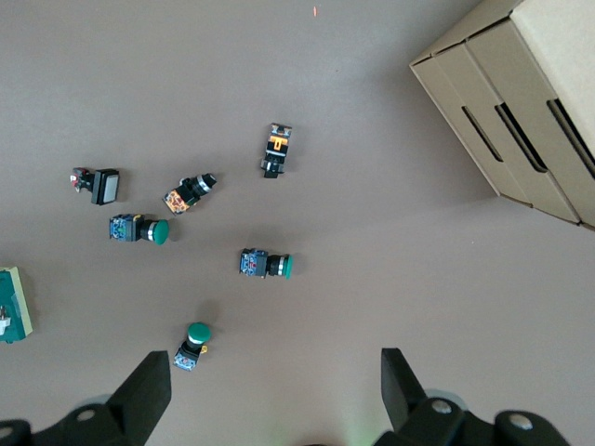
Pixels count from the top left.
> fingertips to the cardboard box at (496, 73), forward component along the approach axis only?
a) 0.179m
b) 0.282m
a
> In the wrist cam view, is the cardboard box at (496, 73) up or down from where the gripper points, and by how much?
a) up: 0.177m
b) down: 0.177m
a
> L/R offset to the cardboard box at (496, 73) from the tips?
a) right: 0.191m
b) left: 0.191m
a
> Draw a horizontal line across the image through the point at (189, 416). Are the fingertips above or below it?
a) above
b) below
a
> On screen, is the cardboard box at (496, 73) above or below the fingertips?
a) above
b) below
a
